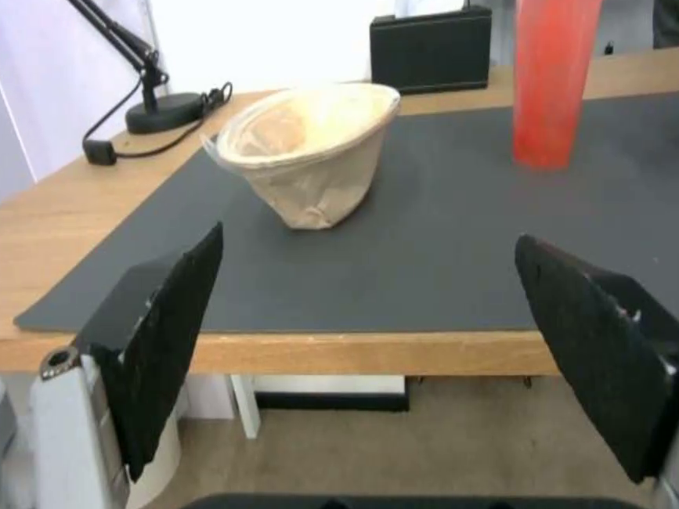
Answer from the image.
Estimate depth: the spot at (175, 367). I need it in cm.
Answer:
9.6 cm.
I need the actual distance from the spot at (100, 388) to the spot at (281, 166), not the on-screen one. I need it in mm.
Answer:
200 mm.
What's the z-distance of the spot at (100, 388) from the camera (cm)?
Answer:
7.4 cm.
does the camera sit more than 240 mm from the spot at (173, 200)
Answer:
Yes.
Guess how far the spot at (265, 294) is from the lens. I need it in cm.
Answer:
27.6 cm.
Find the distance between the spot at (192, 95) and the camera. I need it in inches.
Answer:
28.5 in.
